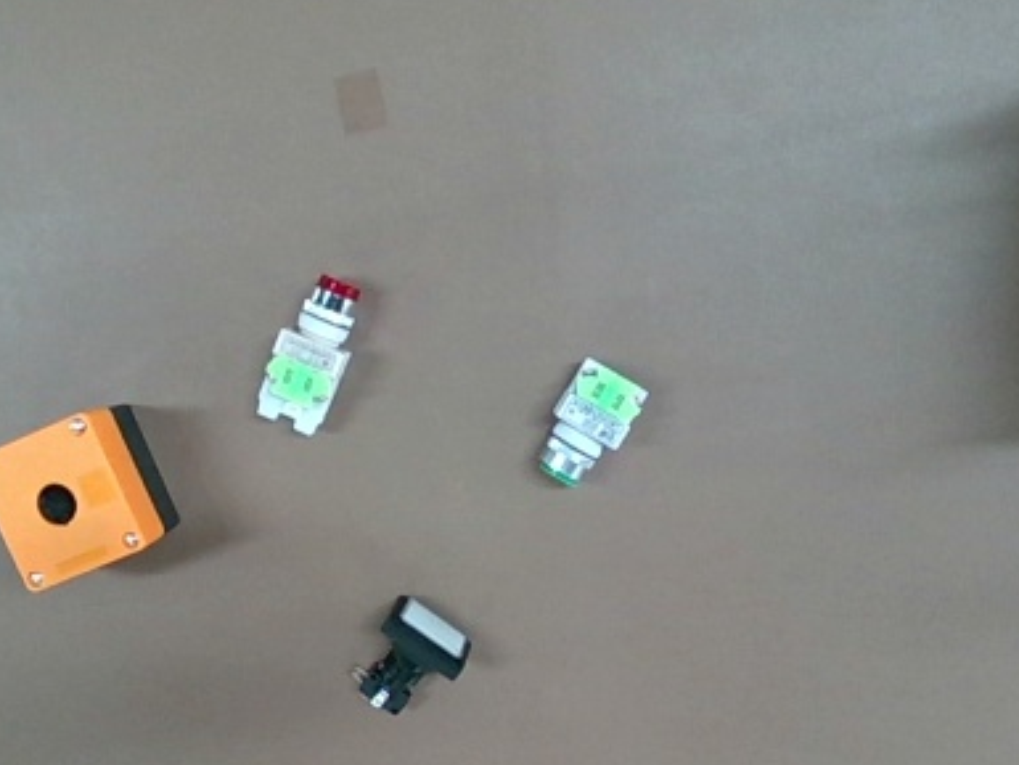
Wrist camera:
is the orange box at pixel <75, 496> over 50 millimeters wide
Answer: yes
